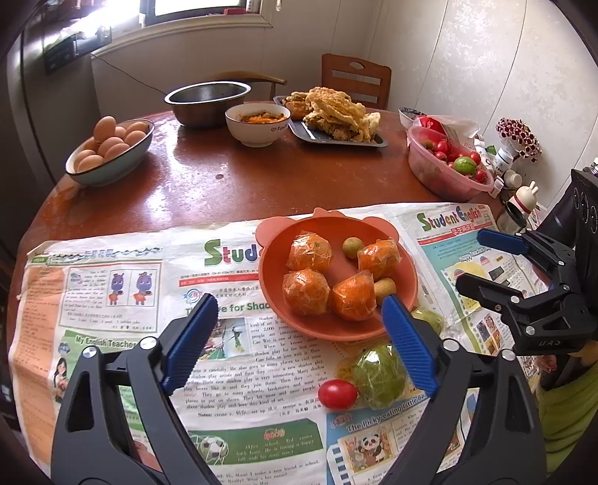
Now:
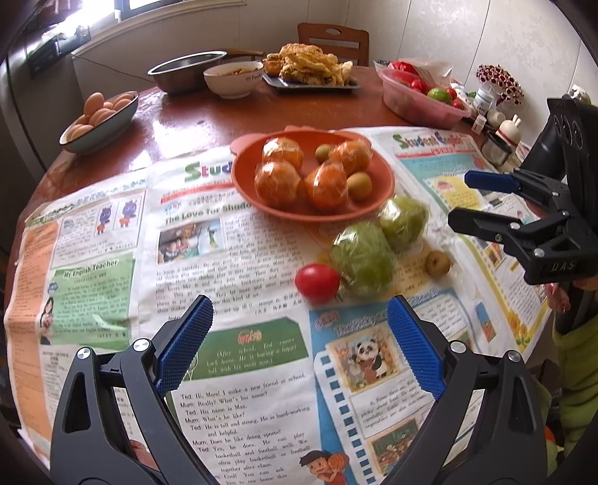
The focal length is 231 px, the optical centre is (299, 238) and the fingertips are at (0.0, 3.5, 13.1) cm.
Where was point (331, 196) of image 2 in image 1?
[359, 312]
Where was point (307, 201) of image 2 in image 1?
[333, 312]
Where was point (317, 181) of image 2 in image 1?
[347, 295]
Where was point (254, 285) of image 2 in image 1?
[279, 391]
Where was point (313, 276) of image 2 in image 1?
[335, 393]
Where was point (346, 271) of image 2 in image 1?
[365, 390]
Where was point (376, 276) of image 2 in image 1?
[390, 396]
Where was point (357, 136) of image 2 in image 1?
[385, 226]
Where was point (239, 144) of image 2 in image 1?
[266, 232]
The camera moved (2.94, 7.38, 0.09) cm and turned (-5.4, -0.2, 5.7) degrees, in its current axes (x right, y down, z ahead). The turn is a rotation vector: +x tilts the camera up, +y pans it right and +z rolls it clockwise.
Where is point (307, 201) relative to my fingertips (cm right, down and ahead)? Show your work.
Same point in image 1: (333, 312)
Lens distortion: small
With the camera's turn undone = (333, 312) rotated by (5.4, 0.2, -5.7) degrees = (339, 285)
Disparity in y = 285 - 201 = 84 px
Pixels from centre = 285 - 238 = 47 px
Depth = (focal length * move down - pixels from centre * move ahead) / disparity = (231 * 7.38 - 47 * 0.09) / 84 = (1704.78 - 4.23) / 84 = 1700.55 / 84 = 20.2 cm
Right of the camera = (x - centre x) * depth / focal length = (307 - 299) * 20.2 / 231 = 0.7 cm
Down from the camera = (y - centre y) * depth / focal length = (201 - 238) * 20.2 / 231 = -3.2 cm
From the fingertips = (right, down, depth) - fingertips = (0.7, -3.2, 20.2) - (0.0, 3.5, 13.1) = (0.7, -6.7, 7.1) cm
Would closing now pinch that exact spot? no
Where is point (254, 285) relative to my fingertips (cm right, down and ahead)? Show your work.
Same point in image 1: (279, 391)
Lens distortion: too large to triangulate
Depth by eye: about 16.4 cm
Right of the camera = (x - centre x) * depth / focal length = (254 - 299) * 16.4 / 231 = -3.2 cm
Down from the camera = (y - centre y) * depth / focal length = (285 - 238) * 16.4 / 231 = 3.3 cm
From the fingertips = (right, down, depth) - fingertips = (-3.2, 3.3, 16.4) - (0.0, 3.5, 13.1) = (-3.2, -0.2, 3.3) cm
Would closing now pinch that exact spot? no
